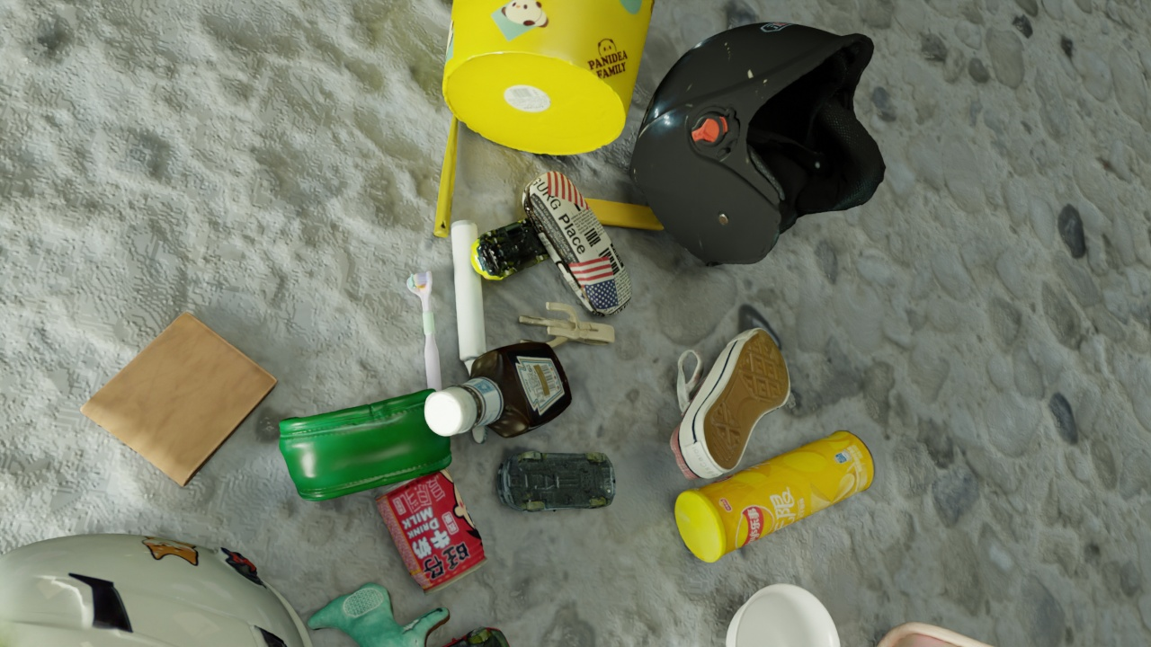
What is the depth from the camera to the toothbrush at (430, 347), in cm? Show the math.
Edge pixels: (417, 272), (429, 388)
Real size parallel to the image plane ≈ 10.9 cm
Size in the image = √((429 - 417)² + (388 - 272)²) = 117 px
Focal length ≈ 830 px
Depth = focal length × real size / size in the image = 830 × 10.9 / 117 = 77.3 cm
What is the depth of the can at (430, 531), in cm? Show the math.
Edge pixels: (408, 481), (457, 579)
Real size parallel to the image plane ≈ 9.4 cm
Size in the image = √((457 - 408)² + (579 - 481)²) = 110 px
Depth = focal length × real size / size in the image = 830 × 9.4 / 110 = 70.9 cm
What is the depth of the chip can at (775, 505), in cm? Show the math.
Edge pixels: (680, 536), (868, 448)
Real size parallel to the image plane ≈ 21.2 cm
Size in the image = √((868 - 680)² + (536 - 448)²) = 208 px
Depth = focal length × real size / size in the image = 830 × 21.2 / 208 = 84.6 cm
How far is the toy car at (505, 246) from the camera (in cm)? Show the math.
Edge pixels: (472, 265), (537, 235)
Real size parallel to the image plane ≈ 7.2 cm
Size in the image = √((537 - 472)² + (265 - 235)²) = 72 px
Depth = focal length × real size / size in the image = 830 × 7.2 / 72 = 83.0 cm
